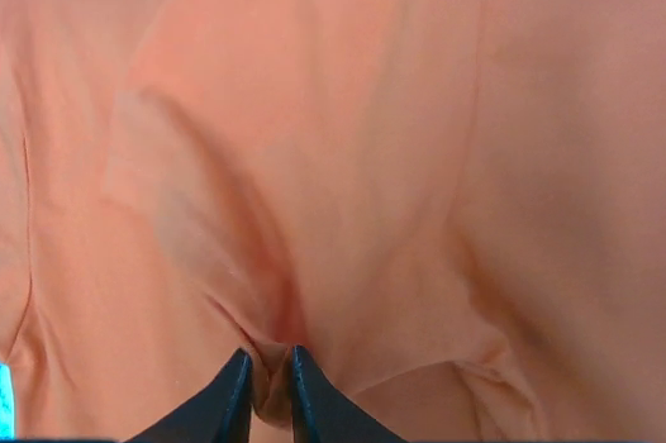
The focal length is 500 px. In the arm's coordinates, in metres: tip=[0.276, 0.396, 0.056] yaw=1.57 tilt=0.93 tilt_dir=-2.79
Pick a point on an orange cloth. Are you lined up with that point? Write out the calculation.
Orange cloth: pixel (410, 180)
Spot straight below the gripper: (294, 349)
Gap right in the image ≈ 0.035 m
Gap up in the image ≈ 0.056 m
Image right, in the arm's axes = (cos(yaw), sin(yaw)) = (cos(1.57), sin(1.57)) = (0.001, 1.000)
Image up, in the arm's axes = (-sin(yaw), cos(yaw)) = (-1.000, 0.001)
Move = gap right · image right + gap up · image up = 0.035 · (0.001, 1.000) + 0.056 · (-1.000, 0.001) = (-0.056, 0.035) m
New position = tip + move = (0.276, 0.396) + (-0.056, 0.035) = (0.220, 0.431) m
Distance to move = √((-0.056)² + 0.035²) = 0.066 m
Lined up (within 0.02 m)? 0.066 ≥ 0.02, so no
